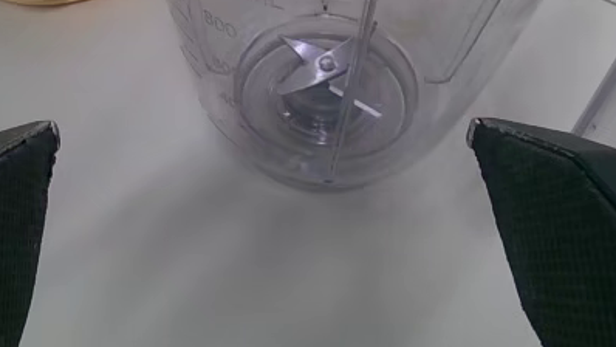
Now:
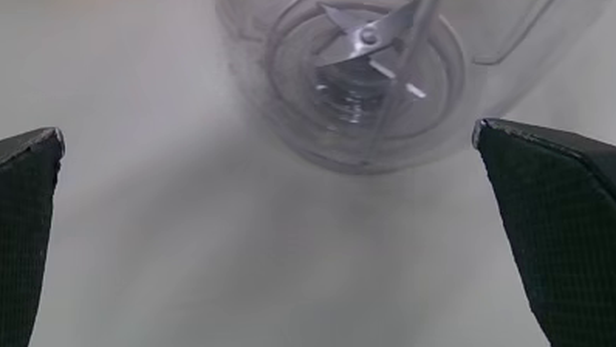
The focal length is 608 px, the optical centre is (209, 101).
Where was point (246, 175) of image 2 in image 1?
[221, 200]
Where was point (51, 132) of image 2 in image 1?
on the gripper
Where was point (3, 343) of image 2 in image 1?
on the gripper
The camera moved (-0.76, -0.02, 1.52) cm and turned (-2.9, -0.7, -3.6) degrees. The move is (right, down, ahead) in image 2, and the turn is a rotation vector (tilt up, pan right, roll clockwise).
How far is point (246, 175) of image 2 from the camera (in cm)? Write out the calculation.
In image 1: (221, 200)
Lens distortion: small
Corrected for the turn = (221, 200) rotated by (2.9, 0.7, 3.6) degrees = (223, 169)
Shift in x = 223 − 246 = -23 px
Pixels from centre = 223 − 209 = 14 px
Depth = (focal length × move right − pixels from centre × move ahead) / shift = (608 × (-0.76) − 14 × 1.52) / (-23) = (-462.08 − 21.28) / (-23) = -483.36 / (-23) = 21.0 cm
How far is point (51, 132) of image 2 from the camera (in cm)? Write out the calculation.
In image 1: it moves with the camera, so can't triangulate
Estimated depth ≈ 9.5 cm
